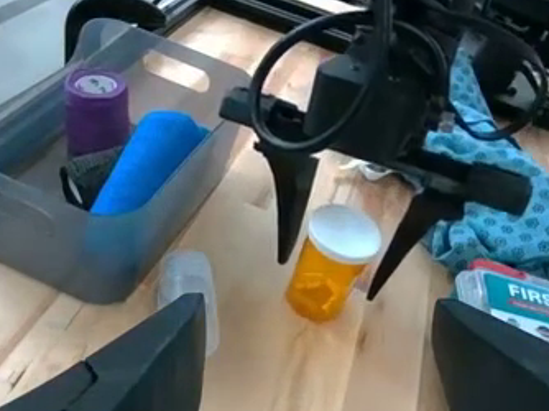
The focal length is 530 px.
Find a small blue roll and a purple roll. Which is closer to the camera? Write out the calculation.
Small blue roll: pixel (168, 133), depth ≈ 33.2 cm
Purple roll: pixel (96, 86), depth ≈ 38.5 cm
Compare the depths: 33.2 < 38.5
Closer: small blue roll
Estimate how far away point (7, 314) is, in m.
0.30
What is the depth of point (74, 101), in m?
0.38
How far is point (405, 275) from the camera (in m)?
0.40
